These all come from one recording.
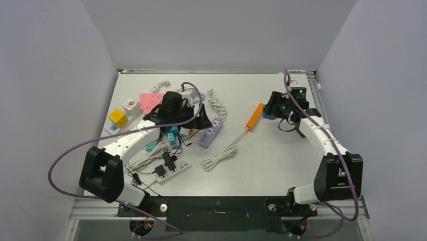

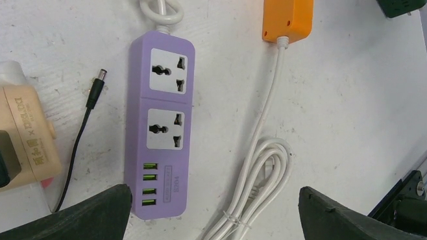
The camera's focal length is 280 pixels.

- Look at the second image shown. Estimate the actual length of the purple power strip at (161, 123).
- 0.16 m
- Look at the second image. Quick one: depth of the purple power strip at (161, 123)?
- 0.24 m
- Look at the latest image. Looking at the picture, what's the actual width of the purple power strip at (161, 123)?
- 0.05 m
